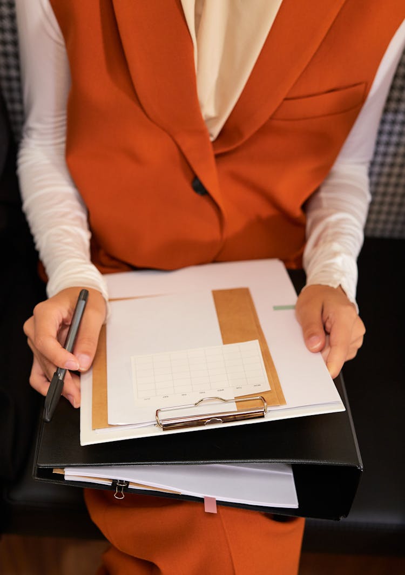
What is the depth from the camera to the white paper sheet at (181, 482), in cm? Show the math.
Edges: (65, 479), (293, 479)
True span across the line of sight ~ 29.0 cm
Span in pixels = 293 - 65 = 228 px
Focal length ~ 530 px
Depth = focal length * true span / span in pixels = 530 * 29.0 / 228 = 67.4 cm
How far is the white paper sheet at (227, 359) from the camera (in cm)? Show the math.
Edges: (80, 426), (339, 393)
True span across the line of sight ~ 36.3 cm
Span in pixels = sqrt((339 - 80)**2 + (426 - 393)**2) = 261 px
Depth = focal length * true span / span in pixels = 530 * 36.3 / 261 = 73.7 cm
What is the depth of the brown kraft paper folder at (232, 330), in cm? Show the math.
Edges: (92, 371), (269, 348)
True span across the line of sight ~ 24.0 cm
Span in pixels = sqrt((269 - 92)**2 + (371 - 348)**2) = 178 px
Depth = focal length * true span / span in pixels = 530 * 24.0 / 178 = 71.5 cm
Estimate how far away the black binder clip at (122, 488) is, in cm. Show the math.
Edges: (120, 480), (120, 500)
True span across the line of sight ~ 2.4 cm
Span in pixels = 500 - 480 = 20 px
Depth = focal length * true span / span in pixels = 530 * 2.4 / 20 = 63.6 cm
